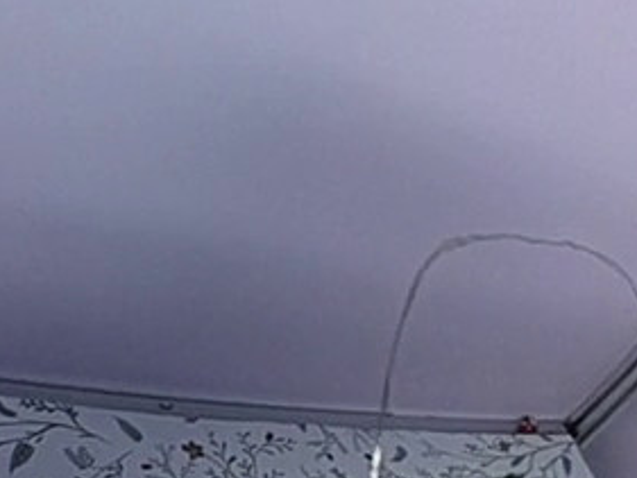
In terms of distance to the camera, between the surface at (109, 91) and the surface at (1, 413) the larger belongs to the surface at (1, 413).
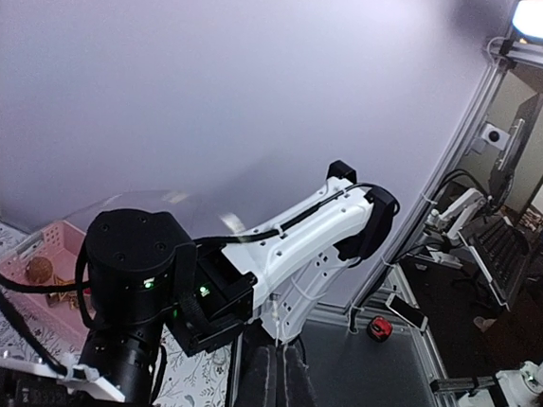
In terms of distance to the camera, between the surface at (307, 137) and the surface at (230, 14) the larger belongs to the surface at (307, 137).
